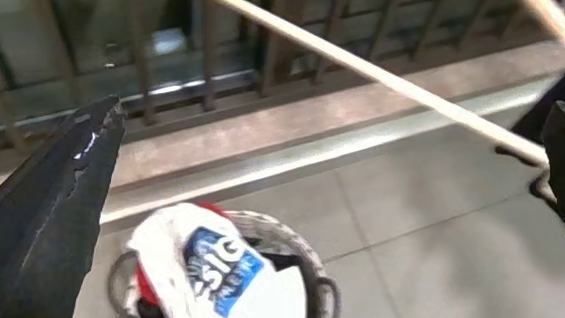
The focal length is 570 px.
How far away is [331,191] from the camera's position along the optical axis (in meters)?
1.560

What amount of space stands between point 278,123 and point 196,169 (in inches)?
8.56

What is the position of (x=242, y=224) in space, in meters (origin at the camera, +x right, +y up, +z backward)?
(-0.085, -0.136, -1.196)

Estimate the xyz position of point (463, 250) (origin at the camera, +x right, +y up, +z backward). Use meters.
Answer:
(0.486, -0.245, -1.544)

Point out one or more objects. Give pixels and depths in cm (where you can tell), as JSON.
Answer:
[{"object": "hanger", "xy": [249, 4]}, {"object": "round laundry basket", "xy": [293, 246], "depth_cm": 115.9}, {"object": "white garment", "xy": [223, 307], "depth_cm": 100.2}]

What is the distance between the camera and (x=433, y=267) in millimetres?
1512

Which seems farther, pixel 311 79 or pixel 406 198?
pixel 406 198

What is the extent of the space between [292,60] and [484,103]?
24.18 inches

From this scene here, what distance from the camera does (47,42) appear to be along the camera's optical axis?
3.092ft

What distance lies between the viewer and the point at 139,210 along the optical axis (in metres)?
1.424

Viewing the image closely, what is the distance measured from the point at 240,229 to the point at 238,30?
418 mm

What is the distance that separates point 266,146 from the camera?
1312 mm

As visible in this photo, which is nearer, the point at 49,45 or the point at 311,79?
the point at 49,45

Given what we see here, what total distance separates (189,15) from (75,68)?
0.232 meters

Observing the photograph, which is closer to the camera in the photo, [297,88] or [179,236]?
[179,236]

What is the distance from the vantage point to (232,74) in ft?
4.130

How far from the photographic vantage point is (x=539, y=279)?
153.7cm

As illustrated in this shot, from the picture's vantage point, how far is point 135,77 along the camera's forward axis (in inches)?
44.29
